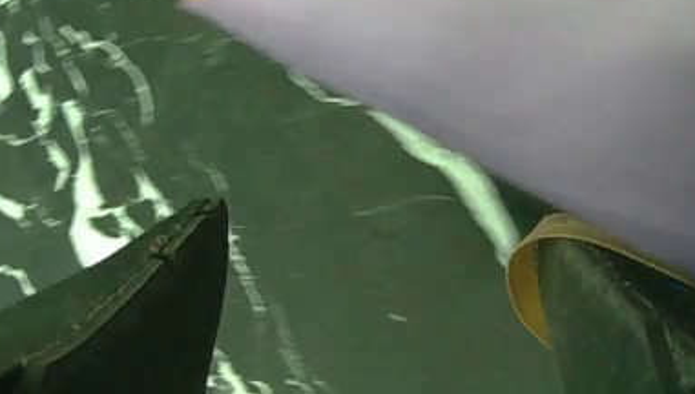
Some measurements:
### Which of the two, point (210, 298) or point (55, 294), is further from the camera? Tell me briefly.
Point (210, 298), I'd say.

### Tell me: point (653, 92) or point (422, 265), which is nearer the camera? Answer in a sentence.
Point (653, 92) is closest.

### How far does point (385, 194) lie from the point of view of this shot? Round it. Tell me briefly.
Roughly 17 cm.

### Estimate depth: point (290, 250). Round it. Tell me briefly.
Around 19 cm.

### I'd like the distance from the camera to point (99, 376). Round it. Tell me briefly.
About 9 cm from the camera.

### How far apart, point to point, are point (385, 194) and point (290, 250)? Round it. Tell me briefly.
Just about 3 cm.

